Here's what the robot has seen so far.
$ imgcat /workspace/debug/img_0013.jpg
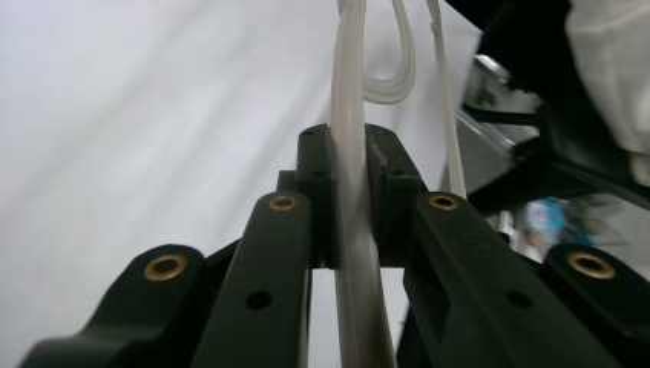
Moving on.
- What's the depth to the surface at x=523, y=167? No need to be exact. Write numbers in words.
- Four hundred seventy-one millimetres.
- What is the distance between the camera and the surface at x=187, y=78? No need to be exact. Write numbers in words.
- Two hundred fifty-one millimetres.
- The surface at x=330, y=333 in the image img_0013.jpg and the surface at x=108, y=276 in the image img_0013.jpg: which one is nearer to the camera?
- The surface at x=108, y=276 in the image img_0013.jpg.
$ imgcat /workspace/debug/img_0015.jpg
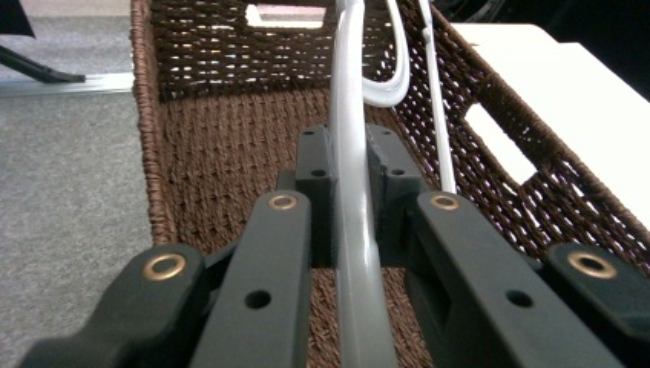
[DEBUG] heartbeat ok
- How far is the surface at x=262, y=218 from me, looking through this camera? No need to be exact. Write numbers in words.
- Seventy-five millimetres.
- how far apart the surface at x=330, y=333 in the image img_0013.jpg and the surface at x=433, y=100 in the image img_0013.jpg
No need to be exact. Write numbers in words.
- Two hundred sixty-eight millimetres.
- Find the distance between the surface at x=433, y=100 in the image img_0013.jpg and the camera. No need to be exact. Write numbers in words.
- Three hundred seventy-three millimetres.
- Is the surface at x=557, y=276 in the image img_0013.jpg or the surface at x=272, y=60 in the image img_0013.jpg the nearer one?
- The surface at x=557, y=276 in the image img_0013.jpg.
